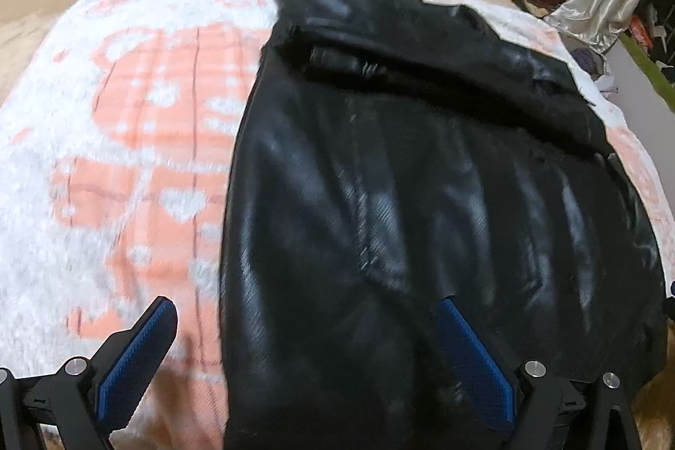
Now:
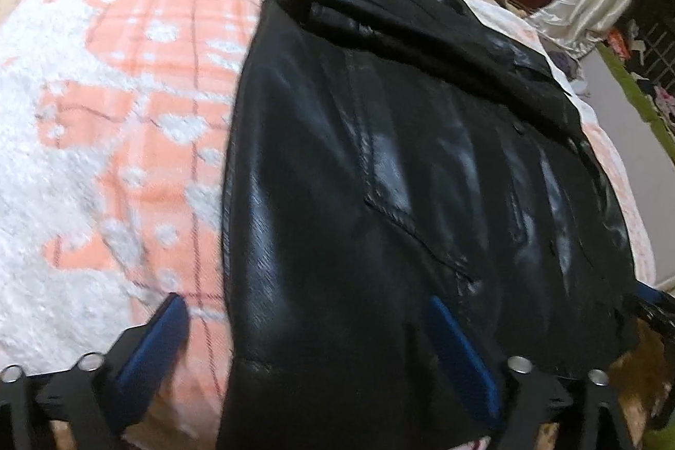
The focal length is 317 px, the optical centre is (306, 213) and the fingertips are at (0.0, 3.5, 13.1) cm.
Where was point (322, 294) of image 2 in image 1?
[312, 367]
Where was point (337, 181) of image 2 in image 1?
[329, 252]
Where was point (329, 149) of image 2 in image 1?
[321, 218]
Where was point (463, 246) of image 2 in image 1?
[466, 305]
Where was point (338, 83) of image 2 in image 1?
[336, 138]
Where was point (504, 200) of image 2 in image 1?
[516, 242]
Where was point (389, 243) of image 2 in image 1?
[382, 313]
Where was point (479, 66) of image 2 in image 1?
[492, 92]
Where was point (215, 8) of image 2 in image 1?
[217, 60]
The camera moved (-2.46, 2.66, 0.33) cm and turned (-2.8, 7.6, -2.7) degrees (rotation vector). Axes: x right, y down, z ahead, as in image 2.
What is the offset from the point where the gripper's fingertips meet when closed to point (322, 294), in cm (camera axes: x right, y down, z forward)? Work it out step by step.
Match in image 1: (312, 367)
Lens distortion: small
With the camera's turn undone = (312, 367) rotated by (2.8, -7.6, 2.7) degrees = (263, 348)
Disparity in x = 263 - 322 = -59 px
Pixels from centre = 263 - 306 = -43 px
Depth = (focal length * move right - pixels from centre * move ahead) / disparity = (317 * (-2.46) - (-43) * 0.33) / (-59) = (-779.82 - (-14.19)) / (-59) = -765.63 / (-59) = 13.0 cm
Right of the camera = (x - centre x) * depth / focal length = (322 - 306) * 13.0 / 317 = 0.7 cm
Down from the camera = (y - centre y) * depth / focal length = (294 - 213) * 13.0 / 317 = 3.3 cm
Offset = (right, down, depth) - fingertips = (0.7, 3.3, 13.0) - (0.0, 3.5, 13.1) = (0.7, -0.2, -0.1) cm
Between the fingers? yes
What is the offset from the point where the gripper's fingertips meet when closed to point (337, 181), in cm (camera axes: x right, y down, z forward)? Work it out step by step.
Match in image 1: (329, 252)
Lens distortion: small
With the camera's turn undone = (329, 252) rotated by (2.8, -7.6, 2.7) degrees = (285, 236)
Disparity in y = 236 - 181 = 55 px
Pixels from centre = 236 - 213 = 23 px
Depth = (focal length * move down - pixels from centre * move ahead) / disparity = (317 * 2.66 - 23 * 0.33) / 55 = (843.22 - 7.59) / 55 = 835.63 / 55 = 15.2 cm
Right of the camera = (x - centre x) * depth / focal length = (337 - 306) * 15.2 / 317 = 1.5 cm
Down from the camera = (y - centre y) * depth / focal length = (181 - 213) * 15.2 / 317 = -1.5 cm
Offset = (right, down, depth) - fingertips = (1.5, -1.5, 15.2) - (0.0, 3.5, 13.1) = (1.5, -5.0, 2.1) cm
Between the fingers? no
